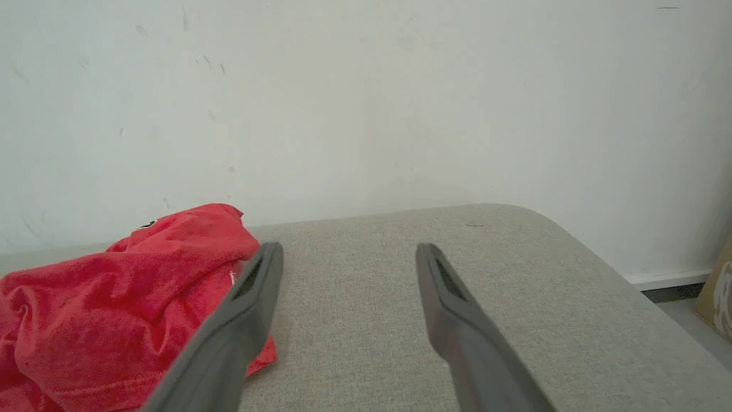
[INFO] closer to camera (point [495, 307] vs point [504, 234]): Point [495, 307].
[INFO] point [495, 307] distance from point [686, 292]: 71.1 cm.
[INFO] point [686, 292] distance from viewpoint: 73.4 cm.
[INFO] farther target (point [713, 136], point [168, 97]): Point [713, 136].
